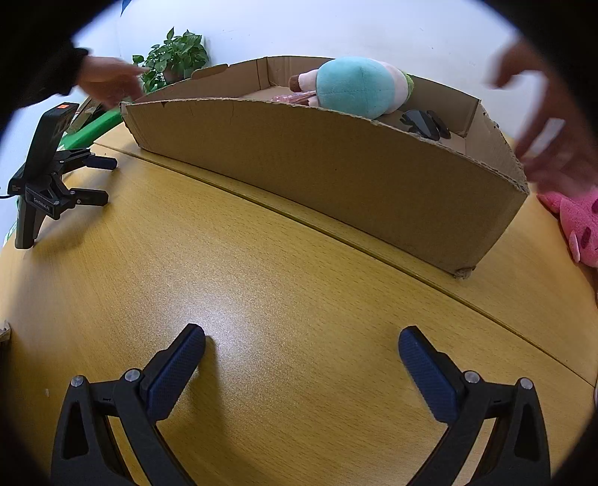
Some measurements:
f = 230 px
Where in the image do you see the shallow brown cardboard box, and how far from the camera (in cm)?
=> (336, 176), 12 cm
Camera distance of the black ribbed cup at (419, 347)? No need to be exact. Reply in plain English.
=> I can't find the black ribbed cup in this picture.
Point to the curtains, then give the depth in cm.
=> No curtains in view, so I can't say.
In this picture, how far from the camera is the yellow wood-grain table at (262, 299)? No need to be exact. Reply in plain English.
=> The yellow wood-grain table at (262, 299) sits 11 cm from the camera.
